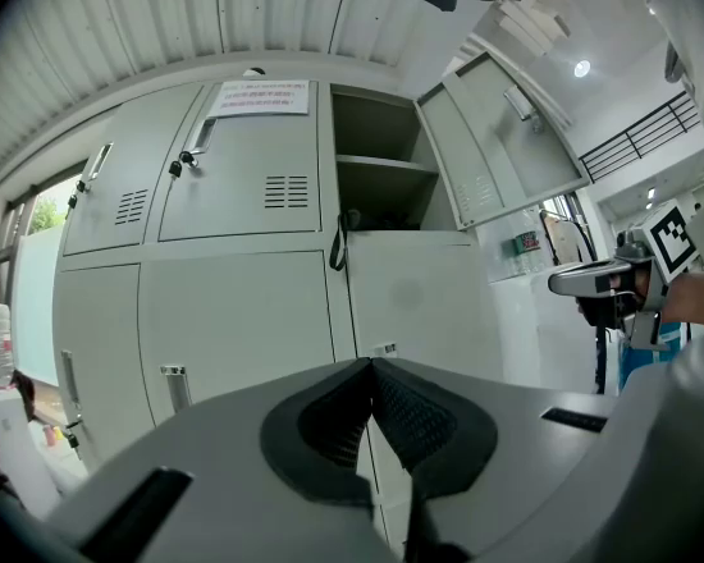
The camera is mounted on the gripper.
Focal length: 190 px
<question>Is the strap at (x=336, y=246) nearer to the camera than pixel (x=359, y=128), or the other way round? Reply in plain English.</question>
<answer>The strap at (x=336, y=246), by the look of it.</answer>
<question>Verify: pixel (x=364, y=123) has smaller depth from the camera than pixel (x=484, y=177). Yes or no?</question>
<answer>No</answer>
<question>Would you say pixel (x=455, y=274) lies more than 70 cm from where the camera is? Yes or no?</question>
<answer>No</answer>
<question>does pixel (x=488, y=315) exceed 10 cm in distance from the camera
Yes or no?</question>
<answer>Yes</answer>
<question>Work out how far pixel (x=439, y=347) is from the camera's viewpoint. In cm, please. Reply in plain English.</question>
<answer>Depth: 29.2 cm.</answer>
